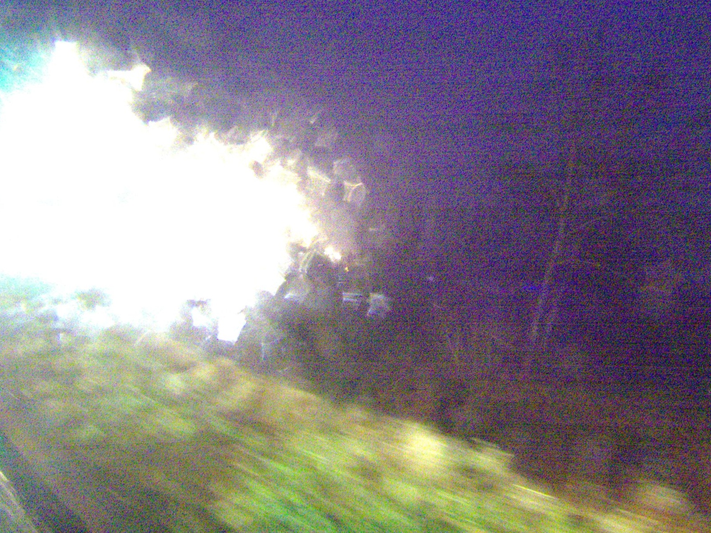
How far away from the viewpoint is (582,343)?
2493 cm

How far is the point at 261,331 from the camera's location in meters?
18.7

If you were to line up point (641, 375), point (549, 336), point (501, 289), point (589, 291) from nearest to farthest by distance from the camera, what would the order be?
point (501, 289) → point (549, 336) → point (589, 291) → point (641, 375)

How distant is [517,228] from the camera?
123 ft

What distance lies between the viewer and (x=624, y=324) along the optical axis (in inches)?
1018

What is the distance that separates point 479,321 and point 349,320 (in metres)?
10.3

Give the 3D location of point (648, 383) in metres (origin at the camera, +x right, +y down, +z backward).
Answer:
(18.37, 7.04, -27.11)

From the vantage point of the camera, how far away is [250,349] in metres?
17.1

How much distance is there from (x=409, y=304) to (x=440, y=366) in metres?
6.05

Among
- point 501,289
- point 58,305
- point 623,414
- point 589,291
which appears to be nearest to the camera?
point 58,305

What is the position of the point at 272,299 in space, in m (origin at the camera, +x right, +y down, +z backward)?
(-5.08, 1.95, -26.96)

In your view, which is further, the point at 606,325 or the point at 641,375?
the point at 641,375

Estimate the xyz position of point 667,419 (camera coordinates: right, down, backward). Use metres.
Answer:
(13.44, 6.33, -18.57)

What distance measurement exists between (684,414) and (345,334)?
20.7m

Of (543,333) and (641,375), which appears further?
(641,375)

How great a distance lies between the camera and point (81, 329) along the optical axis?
663 centimetres

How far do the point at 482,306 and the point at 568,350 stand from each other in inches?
236

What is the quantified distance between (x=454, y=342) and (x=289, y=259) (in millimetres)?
12358

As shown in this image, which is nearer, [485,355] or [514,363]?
[514,363]

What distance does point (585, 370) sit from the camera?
25.4 m

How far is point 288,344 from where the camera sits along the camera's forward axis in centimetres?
1996

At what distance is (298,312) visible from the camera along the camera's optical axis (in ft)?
89.7

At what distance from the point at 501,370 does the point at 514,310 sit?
10.8 feet
